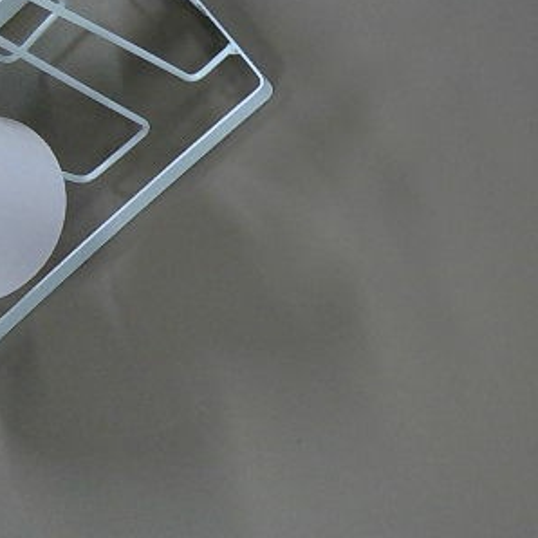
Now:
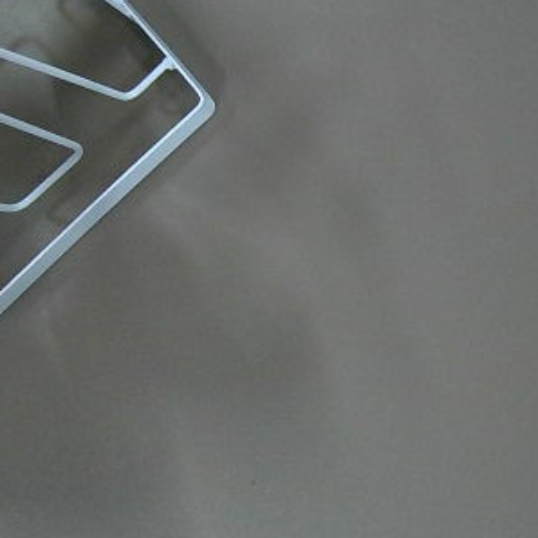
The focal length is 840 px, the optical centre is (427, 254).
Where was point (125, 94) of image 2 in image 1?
[191, 76]
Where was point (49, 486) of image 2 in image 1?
[105, 442]
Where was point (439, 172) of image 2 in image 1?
[481, 154]
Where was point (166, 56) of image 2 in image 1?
[230, 42]
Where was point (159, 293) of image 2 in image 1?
[215, 262]
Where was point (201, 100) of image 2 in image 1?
[260, 83]
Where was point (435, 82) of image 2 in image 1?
[479, 71]
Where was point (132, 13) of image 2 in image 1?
[199, 2]
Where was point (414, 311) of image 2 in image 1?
[454, 283]
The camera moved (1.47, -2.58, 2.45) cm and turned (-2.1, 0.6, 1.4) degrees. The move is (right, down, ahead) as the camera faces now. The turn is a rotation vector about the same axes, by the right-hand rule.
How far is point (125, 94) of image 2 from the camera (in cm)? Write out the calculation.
Match in image 1: (191, 76)
Lens distortion: small
Without the rotation = (191, 76) rotated by (2.1, -0.6, -1.4) degrees = (175, 49)
Parallax in x = 175 - 125 = 50 px
Pixels from centre = 175 - 427 = -252 px
Depth = (focal length · move right - pixels from centre · move ahead) / parallax = (840 · 1.47 - (-252) · 2.45) / 50 = (1234.8 - (-617.4)) / 50 = 1852.2 / 50 = 37.0 cm
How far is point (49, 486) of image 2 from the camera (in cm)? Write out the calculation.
Match in image 1: (105, 442)
Lens distortion: small
Without the rotation = (105, 442) rotated by (2.1, -0.6, -1.4) degrees = (102, 418)
Parallax in y = 418 - 486 = -68 px
Pixels from centre = 418 - 254 = 164 px
Depth = (focal length · move down - pixels from centre · move ahead) / parallax = (840 · (-2.58) - 164 · 2.45) / (-68) = (-2167.2 - 401.8) / (-68) = -2569 / (-68) = 37.8 cm
